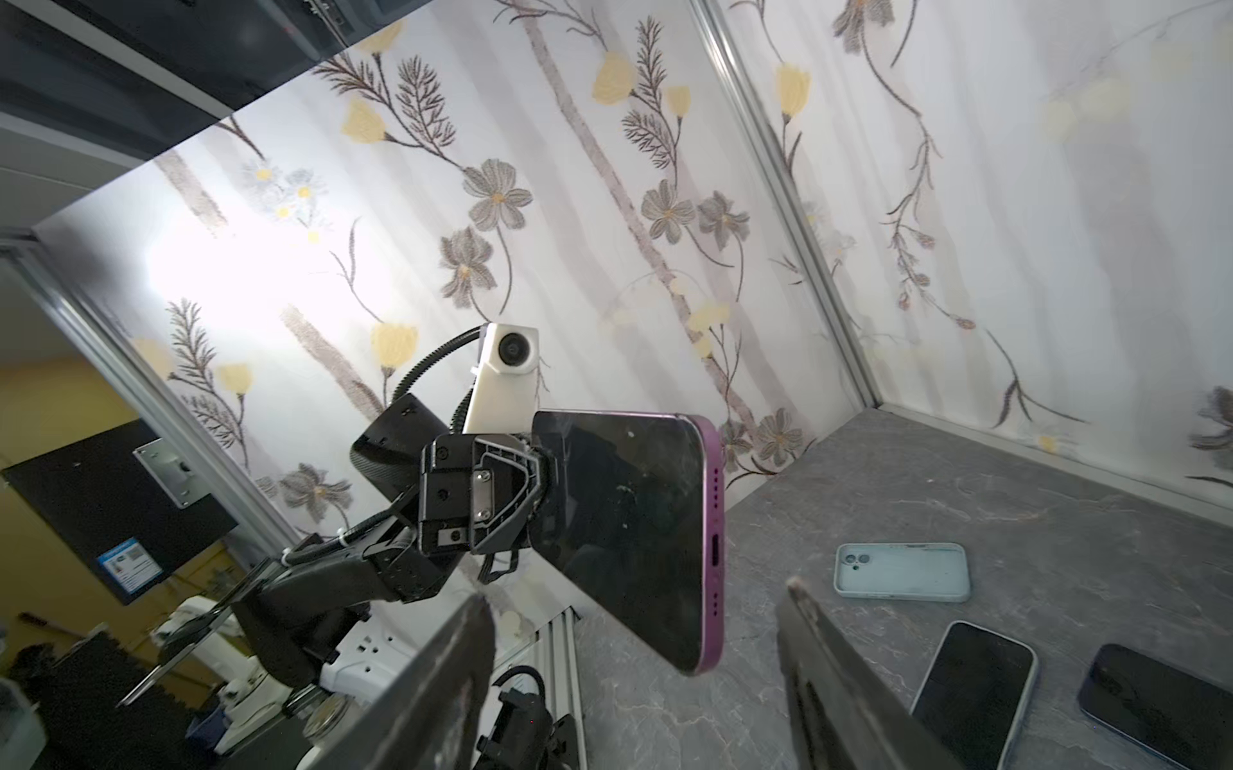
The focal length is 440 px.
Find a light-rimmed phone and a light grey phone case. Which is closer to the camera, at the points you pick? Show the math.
Light-rimmed phone: pixel (974, 694), depth: about 41.3 cm
Light grey phone case: pixel (900, 572), depth: about 55.7 cm
Depths: 41.3 < 55.7
Answer: light-rimmed phone
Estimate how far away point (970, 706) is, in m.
0.41
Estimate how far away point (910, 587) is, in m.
0.54
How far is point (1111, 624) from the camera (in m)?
0.41
